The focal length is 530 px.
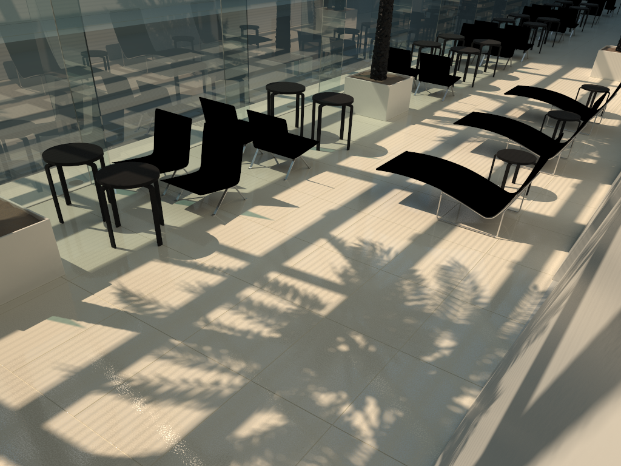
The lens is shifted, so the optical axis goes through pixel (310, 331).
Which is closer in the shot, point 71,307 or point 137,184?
point 71,307

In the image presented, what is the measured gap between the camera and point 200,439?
3948 millimetres

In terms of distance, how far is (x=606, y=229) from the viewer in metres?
2.71

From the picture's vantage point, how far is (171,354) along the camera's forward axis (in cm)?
469

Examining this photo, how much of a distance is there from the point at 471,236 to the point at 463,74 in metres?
9.10

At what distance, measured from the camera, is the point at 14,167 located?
21.1 feet

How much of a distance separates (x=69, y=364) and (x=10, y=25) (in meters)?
4.06

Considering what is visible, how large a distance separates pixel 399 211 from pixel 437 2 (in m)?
9.92

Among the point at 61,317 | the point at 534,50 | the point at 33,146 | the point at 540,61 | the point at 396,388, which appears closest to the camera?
the point at 396,388

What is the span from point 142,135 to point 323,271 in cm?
395

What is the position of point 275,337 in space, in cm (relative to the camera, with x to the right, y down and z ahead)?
(-33, 5, 494)

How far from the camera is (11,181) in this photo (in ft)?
21.3

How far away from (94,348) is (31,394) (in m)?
0.66

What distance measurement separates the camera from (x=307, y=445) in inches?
155

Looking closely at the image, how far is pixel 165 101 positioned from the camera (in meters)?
7.91

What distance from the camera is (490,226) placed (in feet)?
22.8

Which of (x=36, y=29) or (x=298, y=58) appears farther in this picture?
(x=298, y=58)

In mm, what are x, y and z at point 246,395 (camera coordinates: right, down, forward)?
(-524, 527, 4328)

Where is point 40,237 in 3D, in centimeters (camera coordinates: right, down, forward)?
(-266, -92, 521)

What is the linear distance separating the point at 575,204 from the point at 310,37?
19.5 ft

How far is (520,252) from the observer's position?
21.1 ft

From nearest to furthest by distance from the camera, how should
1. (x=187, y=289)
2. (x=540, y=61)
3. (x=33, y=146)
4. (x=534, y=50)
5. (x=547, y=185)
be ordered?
(x=187, y=289), (x=33, y=146), (x=547, y=185), (x=540, y=61), (x=534, y=50)

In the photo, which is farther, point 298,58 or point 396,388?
point 298,58
